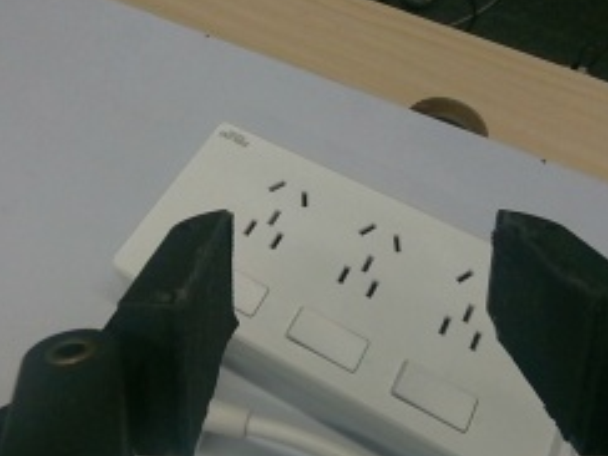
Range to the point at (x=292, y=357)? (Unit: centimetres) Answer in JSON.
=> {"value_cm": 20.3}
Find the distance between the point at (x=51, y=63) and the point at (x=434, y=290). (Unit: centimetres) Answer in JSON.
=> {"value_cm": 24.5}
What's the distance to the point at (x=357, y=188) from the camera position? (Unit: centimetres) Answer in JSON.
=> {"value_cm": 23.9}
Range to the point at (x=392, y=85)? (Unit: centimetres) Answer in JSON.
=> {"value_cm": 32.9}
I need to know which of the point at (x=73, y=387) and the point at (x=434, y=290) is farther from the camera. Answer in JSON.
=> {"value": "point at (x=434, y=290)"}
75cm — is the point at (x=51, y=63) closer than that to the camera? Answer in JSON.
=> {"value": true}
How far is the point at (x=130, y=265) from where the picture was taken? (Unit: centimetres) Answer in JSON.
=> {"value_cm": 22.1}
